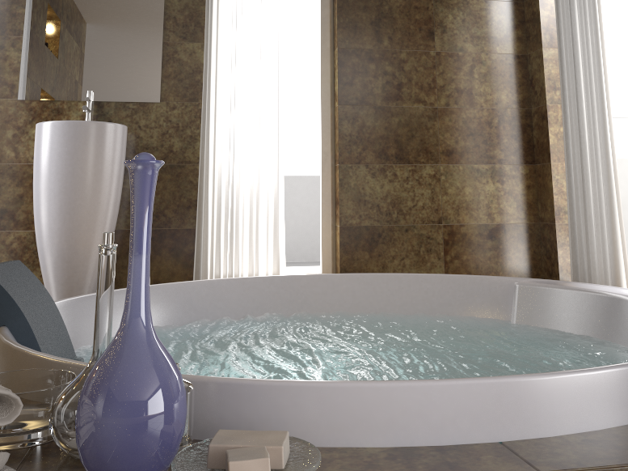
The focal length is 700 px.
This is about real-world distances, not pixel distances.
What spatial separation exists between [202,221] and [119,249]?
0.47 m

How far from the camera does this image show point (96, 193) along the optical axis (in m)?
3.59

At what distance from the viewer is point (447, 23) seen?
4282mm

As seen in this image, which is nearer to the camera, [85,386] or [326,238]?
[85,386]

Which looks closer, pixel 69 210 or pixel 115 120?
pixel 69 210

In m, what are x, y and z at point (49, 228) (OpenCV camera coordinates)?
(-1.30, -0.04, 3.57)

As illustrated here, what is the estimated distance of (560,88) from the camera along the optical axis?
392cm

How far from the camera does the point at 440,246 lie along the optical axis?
4316mm

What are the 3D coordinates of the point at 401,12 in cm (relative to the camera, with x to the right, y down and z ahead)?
(55, -138, 423)

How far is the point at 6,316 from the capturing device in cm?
167

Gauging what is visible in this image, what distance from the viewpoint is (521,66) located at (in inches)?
172

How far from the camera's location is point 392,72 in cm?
423

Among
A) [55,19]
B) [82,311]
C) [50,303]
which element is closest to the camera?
[50,303]

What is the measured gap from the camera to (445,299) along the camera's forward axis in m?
2.69

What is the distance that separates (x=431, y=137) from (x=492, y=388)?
10.8 feet

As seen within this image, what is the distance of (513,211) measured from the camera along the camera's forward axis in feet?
14.4

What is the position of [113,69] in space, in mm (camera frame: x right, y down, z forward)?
(-1156, -936, 3948)

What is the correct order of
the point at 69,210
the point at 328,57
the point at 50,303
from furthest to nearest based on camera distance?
the point at 328,57 → the point at 69,210 → the point at 50,303

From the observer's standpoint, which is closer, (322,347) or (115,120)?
(322,347)

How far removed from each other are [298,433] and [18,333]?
0.85 metres

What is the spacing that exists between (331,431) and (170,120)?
10.4 feet

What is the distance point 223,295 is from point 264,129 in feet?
5.42

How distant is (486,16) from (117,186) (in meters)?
2.50
